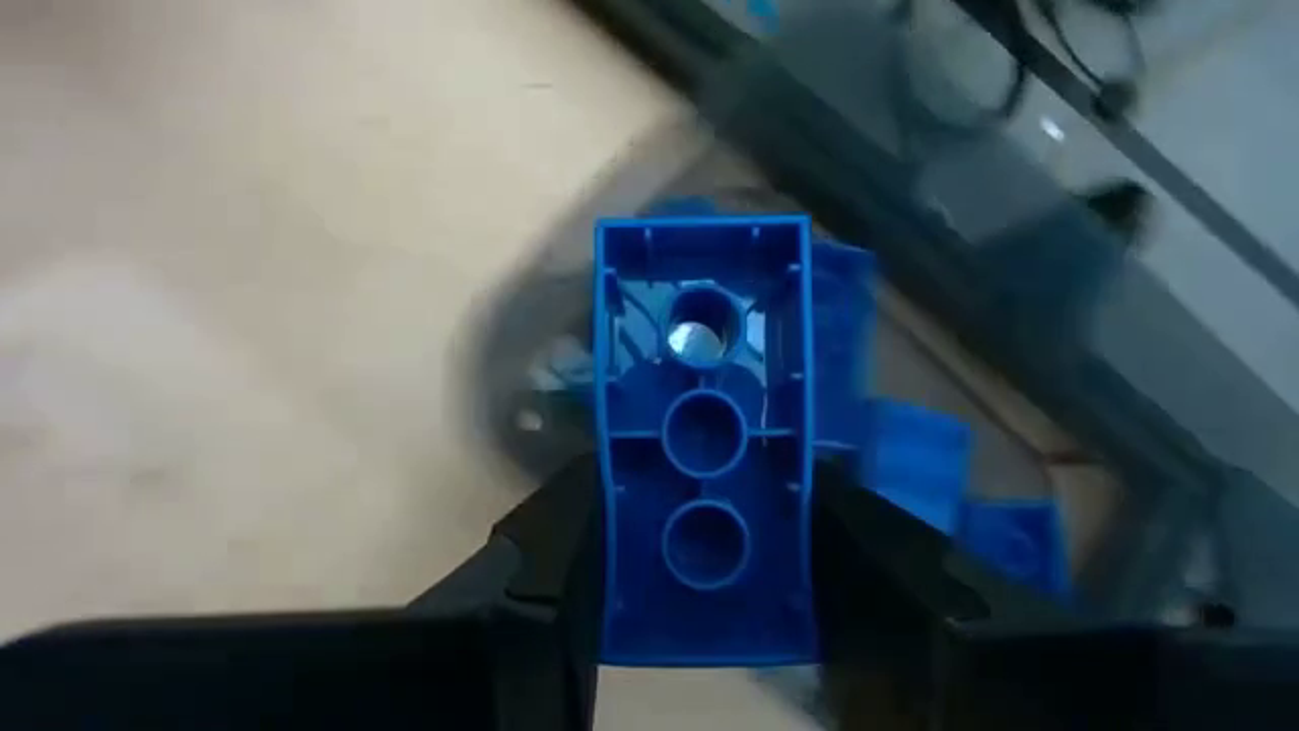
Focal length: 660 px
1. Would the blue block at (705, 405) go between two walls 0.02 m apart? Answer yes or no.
No
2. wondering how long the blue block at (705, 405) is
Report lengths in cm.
Around 6.7 cm
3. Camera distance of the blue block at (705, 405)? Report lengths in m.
Around 0.099 m
